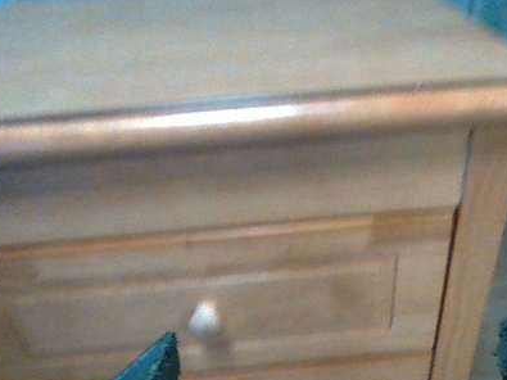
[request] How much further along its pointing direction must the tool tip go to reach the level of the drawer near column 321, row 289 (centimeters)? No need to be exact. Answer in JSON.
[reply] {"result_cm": 25}
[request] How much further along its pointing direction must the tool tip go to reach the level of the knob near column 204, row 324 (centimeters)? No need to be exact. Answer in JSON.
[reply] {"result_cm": 23}
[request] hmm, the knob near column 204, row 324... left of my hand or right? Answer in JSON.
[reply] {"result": "left"}
